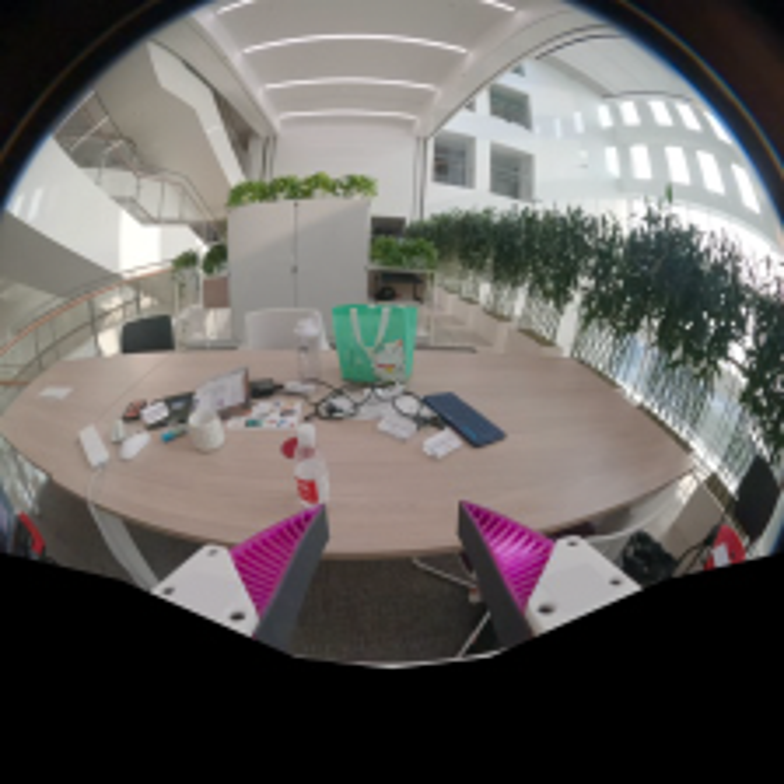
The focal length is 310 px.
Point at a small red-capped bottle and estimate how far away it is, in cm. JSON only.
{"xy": [309, 460], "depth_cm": 49.2}
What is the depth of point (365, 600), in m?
1.17
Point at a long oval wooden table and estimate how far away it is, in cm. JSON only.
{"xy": [526, 449], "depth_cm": 74.2}
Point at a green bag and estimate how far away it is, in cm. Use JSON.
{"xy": [376, 341], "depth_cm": 95.4}
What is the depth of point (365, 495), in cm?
57.8
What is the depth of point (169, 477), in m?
0.53
